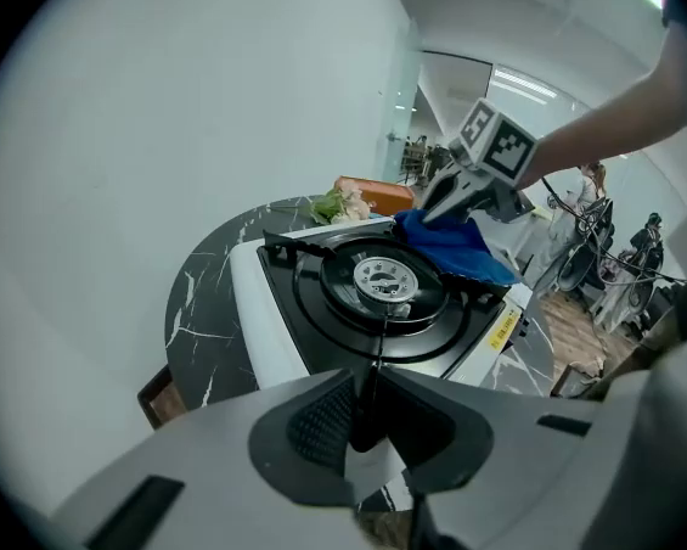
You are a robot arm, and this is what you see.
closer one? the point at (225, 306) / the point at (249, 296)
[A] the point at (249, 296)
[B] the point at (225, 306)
[A] the point at (249, 296)
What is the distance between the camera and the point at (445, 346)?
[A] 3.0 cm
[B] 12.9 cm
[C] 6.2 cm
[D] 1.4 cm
[B] 12.9 cm
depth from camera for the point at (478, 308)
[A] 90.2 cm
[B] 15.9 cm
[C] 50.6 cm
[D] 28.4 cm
[B] 15.9 cm
